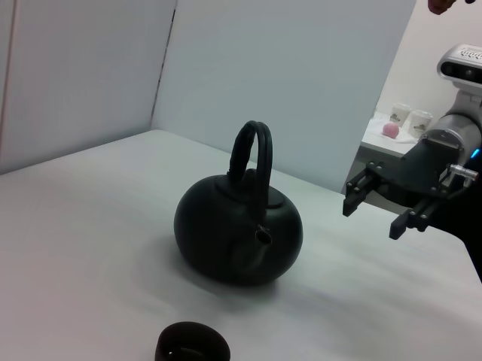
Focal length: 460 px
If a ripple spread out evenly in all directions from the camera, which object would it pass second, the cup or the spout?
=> the cup
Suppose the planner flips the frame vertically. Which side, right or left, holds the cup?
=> right
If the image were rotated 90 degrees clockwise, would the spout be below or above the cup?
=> above
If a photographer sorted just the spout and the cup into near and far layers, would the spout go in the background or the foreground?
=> the foreground
